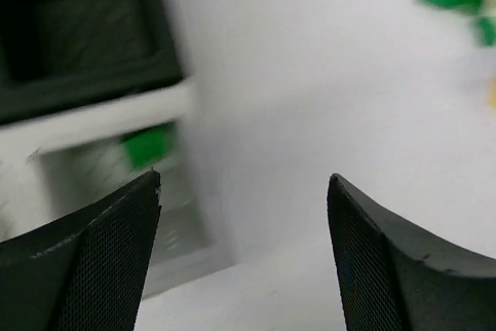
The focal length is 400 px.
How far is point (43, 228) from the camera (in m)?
0.092
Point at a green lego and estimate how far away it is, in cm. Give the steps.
Location: (487, 27)
Endpoints: (486, 16), (486, 45)
Size in the image = 45 - 16 = 29 px
Real size: about 3.0 cm
Depth = focal length * real size / size in the image = 400 * 3.0 / 29 = 41.4 cm
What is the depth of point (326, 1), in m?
0.379
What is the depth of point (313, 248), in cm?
38.9
